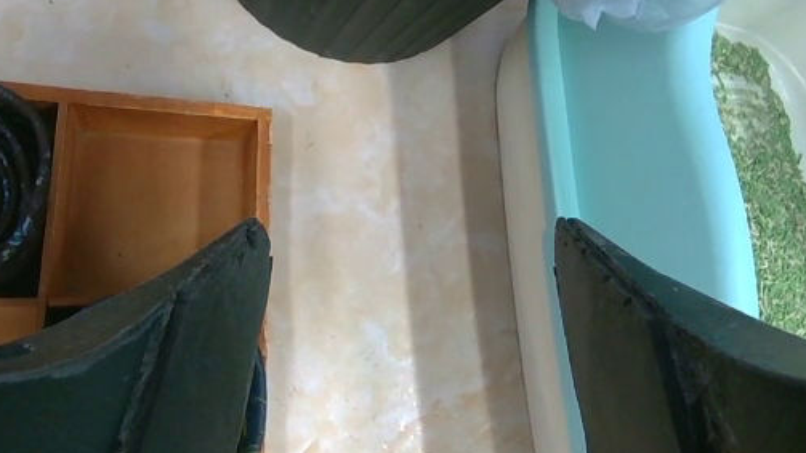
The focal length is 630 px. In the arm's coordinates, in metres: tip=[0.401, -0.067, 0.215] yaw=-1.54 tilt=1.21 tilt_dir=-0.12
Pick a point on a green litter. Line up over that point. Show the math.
Green litter: pixel (797, 269)
Spot straight below the gripper: (280, 301)
Offset right in the picture ≈ 0.365 m
Offset up in the picture ≈ 0.031 m
Picture right, in the arm's axes = (cos(yaw), sin(yaw)) = (cos(-1.54), sin(-1.54)) = (0.031, -1.000)
Picture up, in the arm's axes = (-sin(yaw), cos(yaw)) = (1.000, 0.031)
Move = offset right × picture right + offset up × picture up = 0.365 × (0.031, -1.000) + 0.031 × (1.000, 0.031) = (0.042, -0.364) m
Goal = tip + move = (0.401, -0.067) + (0.042, -0.364) = (0.443, -0.431) m
Distance to move = √(0.042² + (-0.364)²) = 0.366 m
Lined up to begin with (within 0.02 m)? 0.366 ≥ 0.02, so no
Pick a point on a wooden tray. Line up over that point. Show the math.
Wooden tray: pixel (156, 176)
Spot straight below the gripper: (280, 301)
Offset right in the picture ≈ -0.066 m
Offset up in the picture ≈ 0.058 m
Picture right, in the arm's axes = (cos(yaw), sin(yaw)) = (cos(-1.54), sin(-1.54)) = (0.031, -1.000)
Picture up, in the arm's axes = (-sin(yaw), cos(yaw)) = (1.000, 0.031)
Move = offset right × picture right + offset up × picture up = -0.066 × (0.031, -1.000) + 0.058 × (1.000, 0.031) = (0.056, 0.068) m
Goal = tip + move = (0.401, -0.067) + (0.056, 0.068) = (0.457, 0.001) m
Distance to move = √(0.056² + 0.068²) = 0.088 m
Lined up to begin with (within 0.02 m)? 0.088 ≥ 0.02, so no
